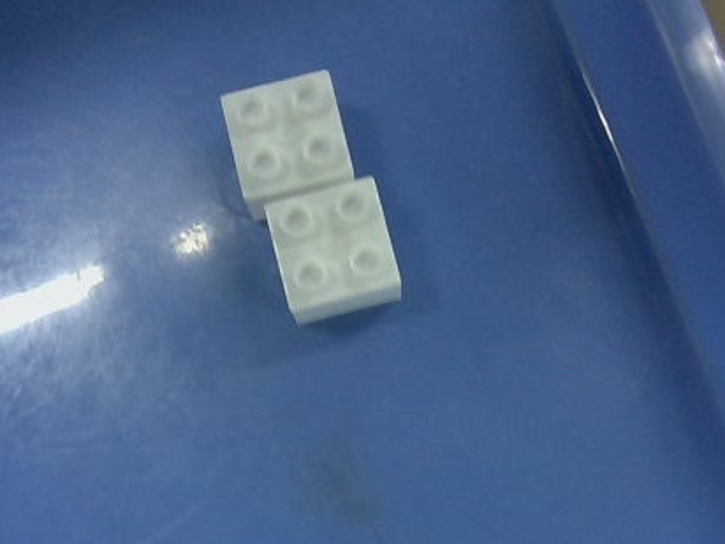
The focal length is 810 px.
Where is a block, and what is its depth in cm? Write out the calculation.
Position in the image: (282, 124)
Opposite edges: (273, 84), (300, 193)
Size in the image = √((300 − 273)² + (193 − 84)²) = 112 px
True size ≈ 3.3 cm
Distance from the camera = focal length × true size ÷ size in the image = 810 × 3.3 ÷ 112 = 23.9 cm
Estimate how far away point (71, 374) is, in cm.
25.0
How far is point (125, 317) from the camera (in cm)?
25.1
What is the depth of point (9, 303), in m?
0.25
